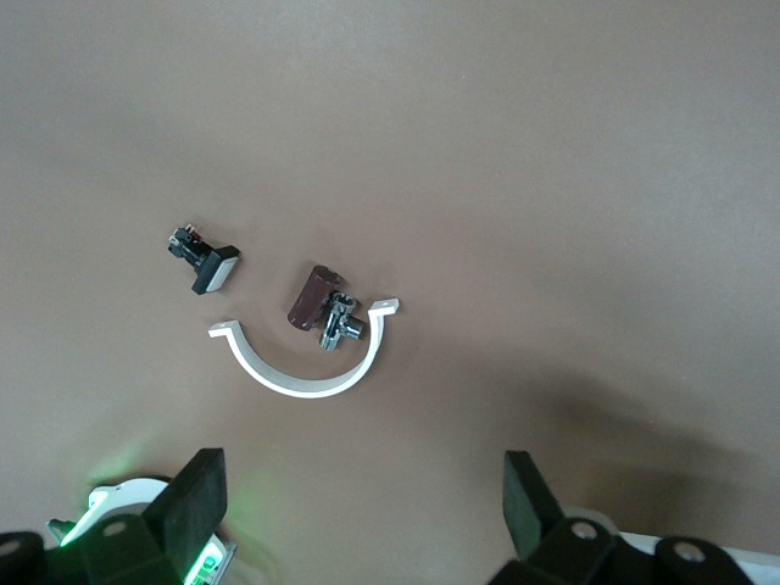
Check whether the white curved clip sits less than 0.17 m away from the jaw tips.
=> No.
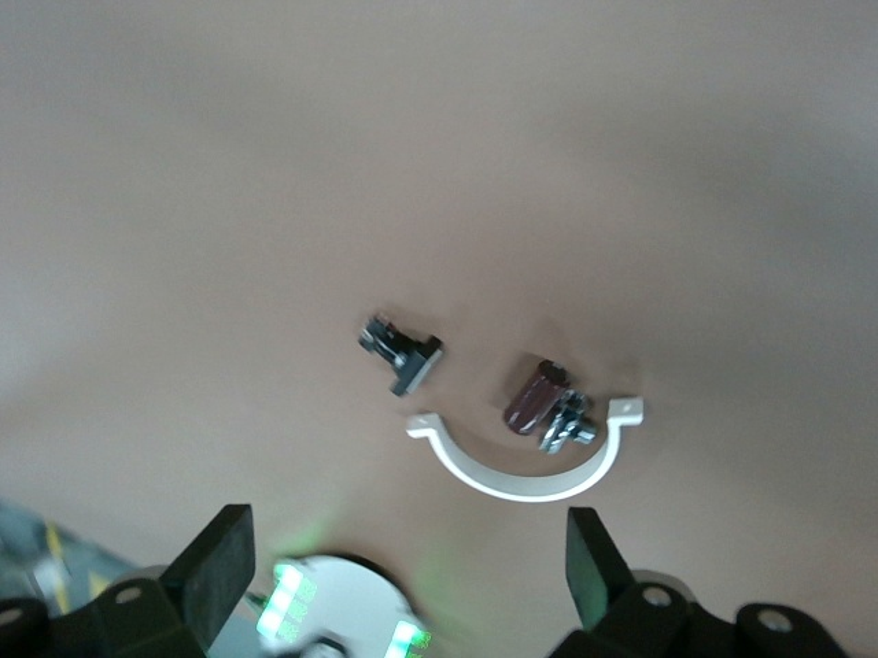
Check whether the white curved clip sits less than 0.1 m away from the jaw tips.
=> No.
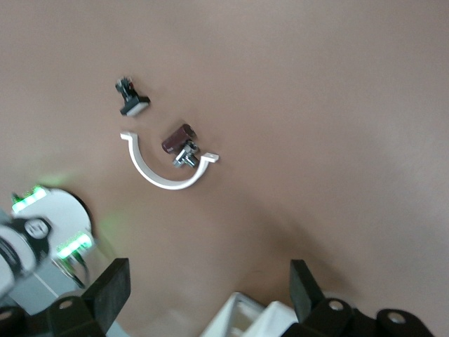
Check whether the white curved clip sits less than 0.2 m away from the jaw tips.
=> No.
